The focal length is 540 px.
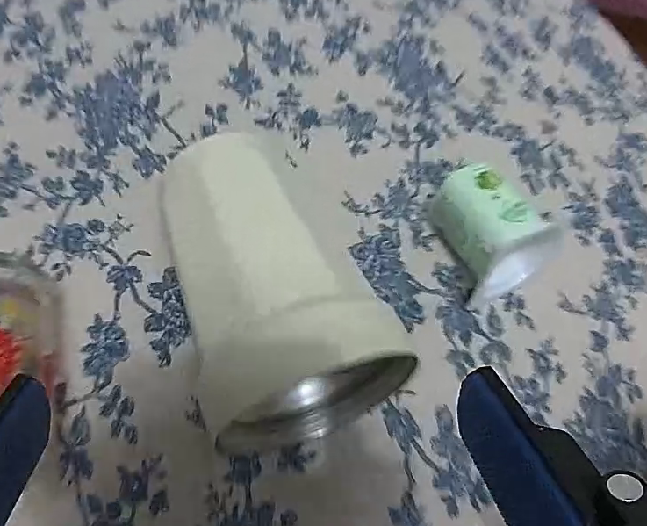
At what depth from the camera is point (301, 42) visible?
404mm

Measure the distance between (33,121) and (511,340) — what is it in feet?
1.104

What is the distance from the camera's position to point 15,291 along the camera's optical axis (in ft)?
0.694

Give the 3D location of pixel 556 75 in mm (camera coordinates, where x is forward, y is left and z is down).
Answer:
(452, -222, -169)

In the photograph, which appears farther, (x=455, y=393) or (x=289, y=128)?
(x=289, y=128)

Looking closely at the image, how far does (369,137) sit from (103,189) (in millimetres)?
177

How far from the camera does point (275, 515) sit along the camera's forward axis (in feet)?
0.765

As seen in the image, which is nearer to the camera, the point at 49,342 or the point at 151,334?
the point at 49,342

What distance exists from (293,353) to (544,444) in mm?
107

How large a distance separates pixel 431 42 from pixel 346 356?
34.8 centimetres

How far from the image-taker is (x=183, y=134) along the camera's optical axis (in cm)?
33.4

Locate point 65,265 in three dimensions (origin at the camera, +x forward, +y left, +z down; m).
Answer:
(0.273, 0.141, 0.003)

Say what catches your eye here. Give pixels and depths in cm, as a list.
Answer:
- small green yogurt cup (494, 220): 28.0 cm

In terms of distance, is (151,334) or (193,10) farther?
(193,10)

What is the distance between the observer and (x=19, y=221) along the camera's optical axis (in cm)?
28.0

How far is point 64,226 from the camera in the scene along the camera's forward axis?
0.285 meters

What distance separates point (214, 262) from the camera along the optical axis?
0.214 m

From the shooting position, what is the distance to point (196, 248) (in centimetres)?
22.3
